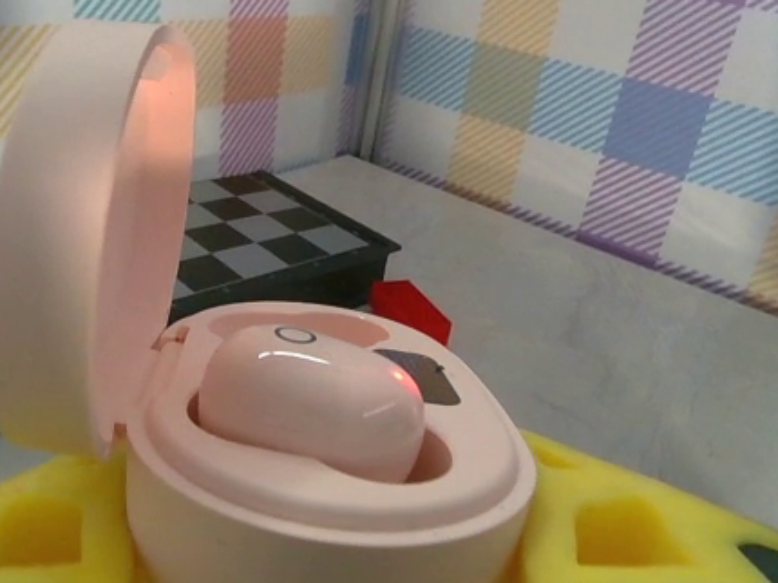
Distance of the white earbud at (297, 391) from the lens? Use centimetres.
Its depth is about 6.2 centimetres.

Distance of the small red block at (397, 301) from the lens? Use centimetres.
Its depth is about 51.3 centimetres.

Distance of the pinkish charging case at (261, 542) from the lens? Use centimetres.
Its depth is about 5.2 centimetres.

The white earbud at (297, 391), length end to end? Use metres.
About 0.021 metres.

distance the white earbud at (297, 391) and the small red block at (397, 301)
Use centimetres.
About 45.8 centimetres apart.

